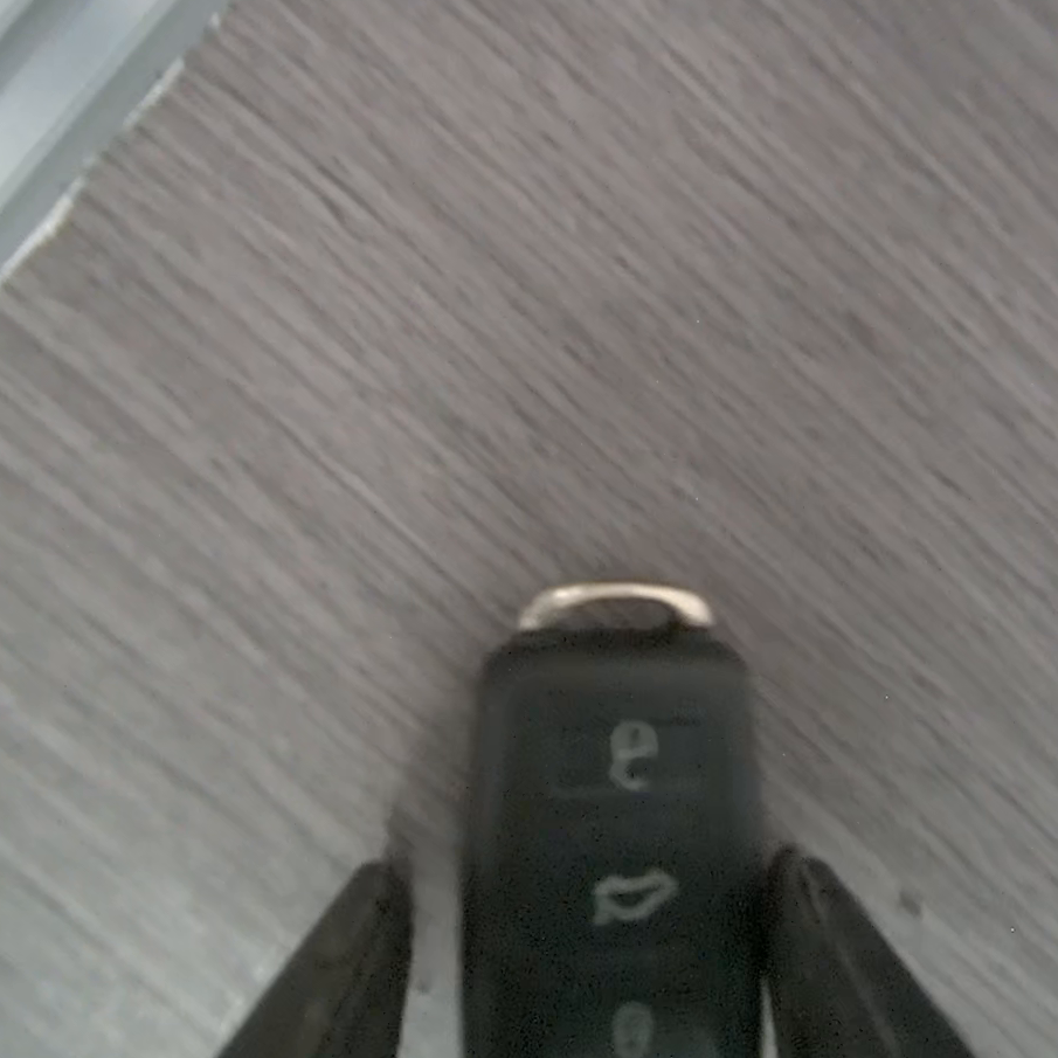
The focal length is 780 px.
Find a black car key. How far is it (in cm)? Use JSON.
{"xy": [615, 781], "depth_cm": 8.3}
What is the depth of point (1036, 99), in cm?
10.9
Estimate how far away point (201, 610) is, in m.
0.10
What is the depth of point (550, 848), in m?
0.08
